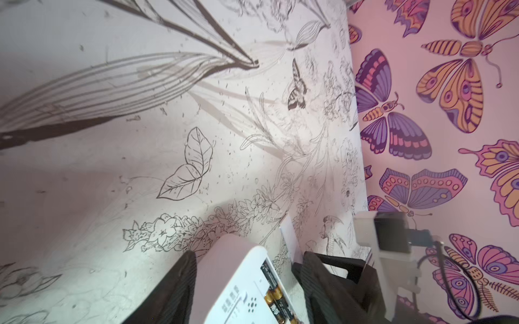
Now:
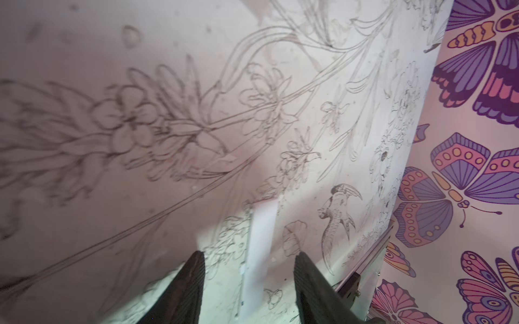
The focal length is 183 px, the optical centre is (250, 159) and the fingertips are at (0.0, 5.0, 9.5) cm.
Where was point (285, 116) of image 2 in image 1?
[295, 188]
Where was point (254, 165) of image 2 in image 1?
[288, 212]
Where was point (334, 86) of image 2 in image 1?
[310, 168]
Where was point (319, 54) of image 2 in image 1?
[301, 159]
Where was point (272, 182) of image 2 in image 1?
[296, 220]
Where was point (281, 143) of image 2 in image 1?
[296, 200]
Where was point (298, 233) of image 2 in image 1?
[312, 248]
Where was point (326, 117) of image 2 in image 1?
[310, 183]
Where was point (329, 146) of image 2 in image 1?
[315, 196]
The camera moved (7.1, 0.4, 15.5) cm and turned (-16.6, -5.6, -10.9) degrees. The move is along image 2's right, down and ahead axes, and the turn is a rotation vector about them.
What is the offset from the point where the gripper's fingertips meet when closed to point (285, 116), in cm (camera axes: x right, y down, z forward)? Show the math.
In image 1: (295, 188)
Lens distortion: small, but non-square pixels can throw off triangulation
Estimated depth ≈ 12.1 cm
Right of the camera = (x − centre x) × depth / focal length = (285 − 250) × 12.1 / 183 = 2.3 cm
Down from the camera = (y − centre y) × depth / focal length = (116 − 159) × 12.1 / 183 = -2.8 cm
From the fingertips = (right, down, depth) − fingertips = (2.3, -2.8, 12.1) − (0.0, 5.0, 9.5) = (2.3, -7.8, 2.6) cm
Between the fingers? no
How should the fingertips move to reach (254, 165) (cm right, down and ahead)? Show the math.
In image 1: (288, 212)
Lens distortion: small
With the camera's turn undone = (288, 212) rotated by (16.6, 5.6, 10.9) degrees = (299, 166)
Shift in x = 299 − 254 = 45 px
Pixels from centre = 299 − 250 = 49 px
Depth = (focal length × move right − pixels from centre × move ahead) / shift = (183 × 7.1 − 49 × 15.5) / 45 = (1299.3 − 759.5) / 45 = 539.8 / 45 = 12.0 cm
Right of the camera = (x − centre x) × depth / focal length = (254 − 250) × 12.0 / 183 = 0.3 cm
Down from the camera = (y − centre y) × depth / focal length = (165 − 159) × 12.0 / 183 = 0.4 cm
From the fingertips = (right, down, depth) − fingertips = (0.3, 0.4, 12.0) − (0.0, 5.0, 9.5) = (0.3, -4.6, 2.5) cm
Between the fingers? no
